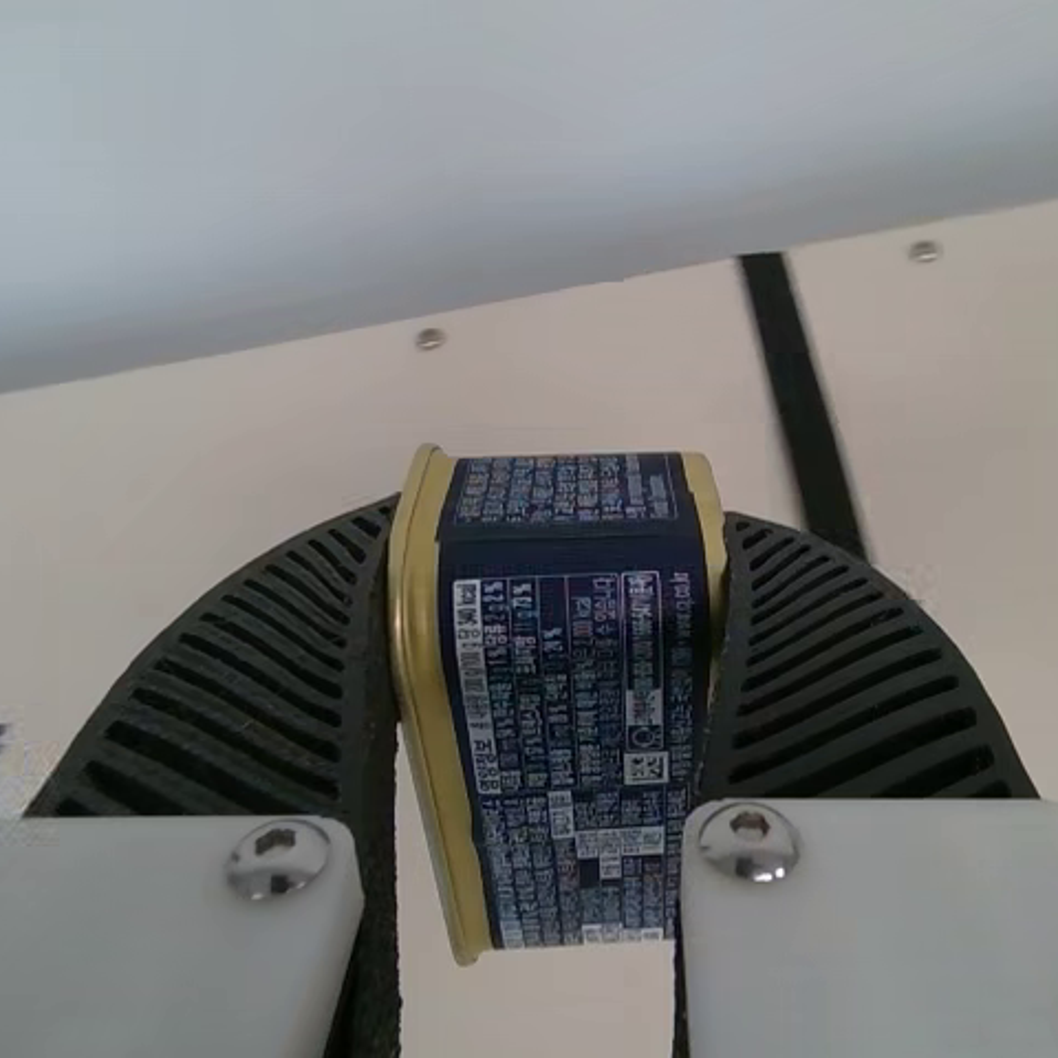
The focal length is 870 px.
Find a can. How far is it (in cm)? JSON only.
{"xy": [552, 578], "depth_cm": 10.9}
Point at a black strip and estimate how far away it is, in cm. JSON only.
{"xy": [812, 450], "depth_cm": 38.0}
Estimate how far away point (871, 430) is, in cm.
38.1
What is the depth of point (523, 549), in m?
0.110
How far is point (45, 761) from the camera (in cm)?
36.1
